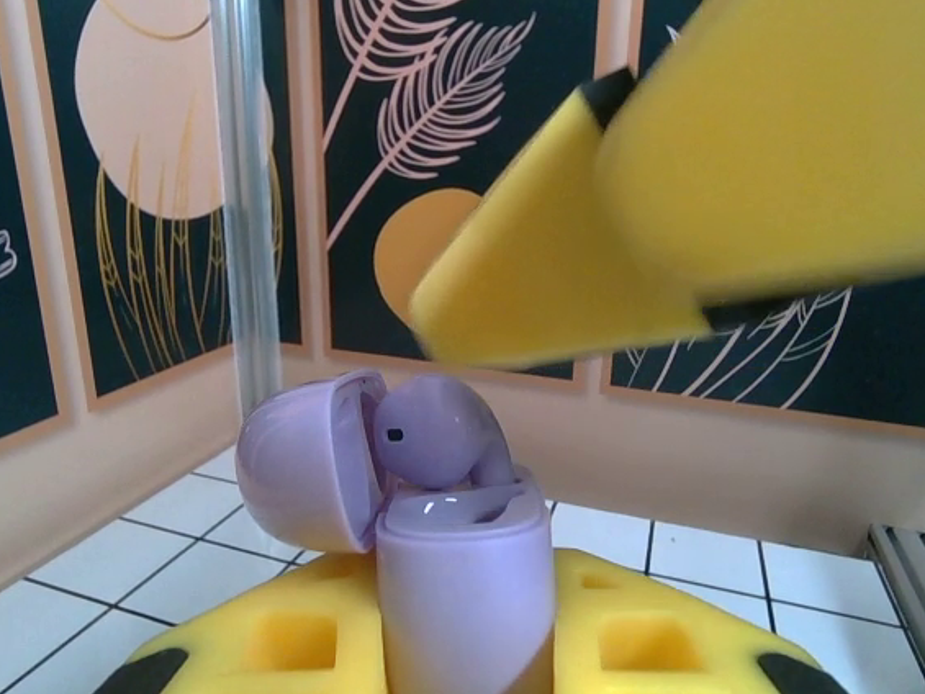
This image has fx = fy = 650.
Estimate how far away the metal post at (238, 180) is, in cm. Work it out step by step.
Actual size ≈ 5.2 cm
Edges: (222, 182), (266, 179)
Size in pixels = √((266 - 222)² + (182 - 179)²) = 44 px
Depth = focal length · actual size / size in pixels = 650 · 5.2 / 44 = 76.8 cm
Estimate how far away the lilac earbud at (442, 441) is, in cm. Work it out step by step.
Actual size ≈ 1.4 cm
Edges: (438, 376), (446, 487)
Size in pixels = √((446 - 438)² + (487 - 376)²) = 111 px
Depth = focal length · actual size / size in pixels = 650 · 1.4 / 111 = 8.2 cm
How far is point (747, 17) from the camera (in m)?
0.046
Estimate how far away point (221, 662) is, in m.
0.061
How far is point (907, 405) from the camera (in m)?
0.621
